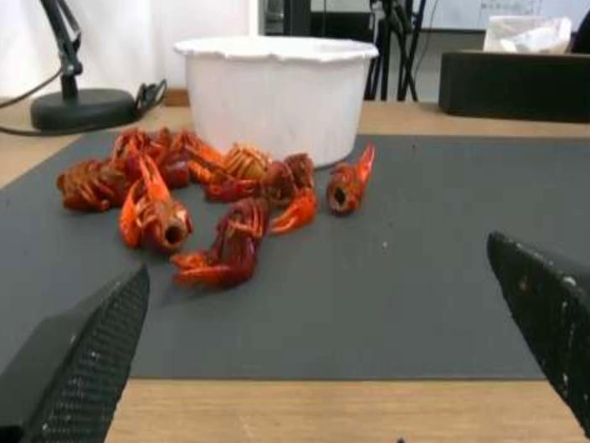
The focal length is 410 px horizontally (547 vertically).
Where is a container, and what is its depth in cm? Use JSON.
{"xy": [280, 95], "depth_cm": 38.1}
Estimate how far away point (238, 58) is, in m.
0.37
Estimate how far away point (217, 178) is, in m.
0.38
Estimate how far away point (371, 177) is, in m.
0.41
